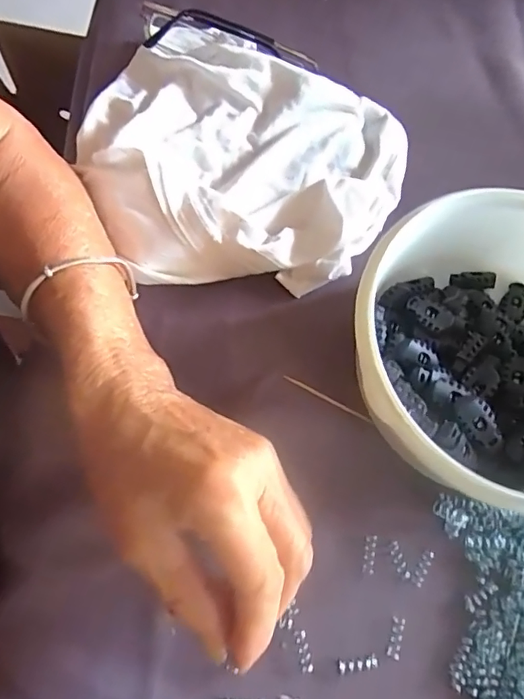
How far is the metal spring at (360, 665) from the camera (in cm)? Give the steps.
Endpoints: (336, 668), (378, 661)
True size ≈ 2.1 cm
Size in the image = √((378 − 336)² + (668 − 661)²) = 43 px
Focal length ≈ 510 px
Distance = focal length × true size ÷ size in the image = 510 × 2.1 ÷ 43 = 24.9 cm
